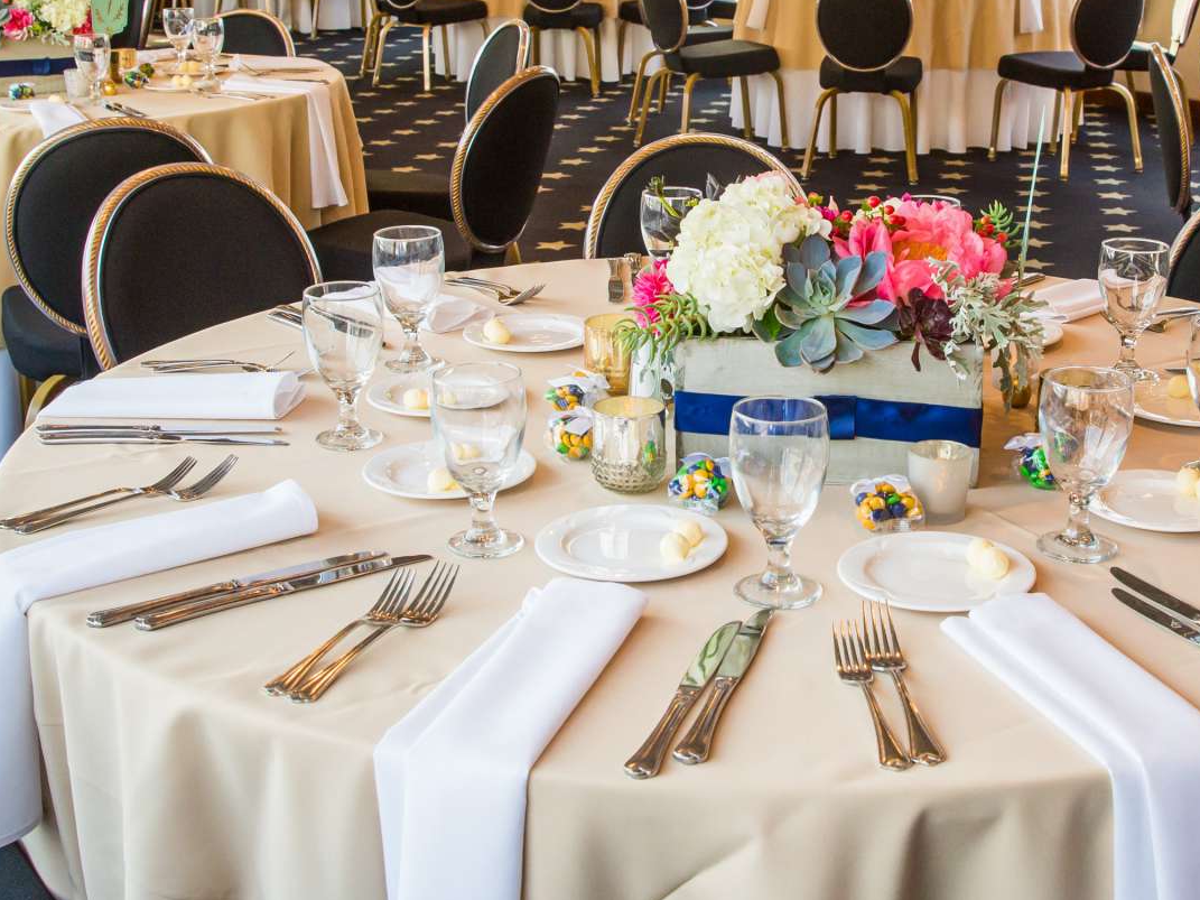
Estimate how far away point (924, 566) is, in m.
1.773
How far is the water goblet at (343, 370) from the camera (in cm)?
214.6
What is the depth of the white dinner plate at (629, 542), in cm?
183.0
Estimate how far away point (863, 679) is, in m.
1.575
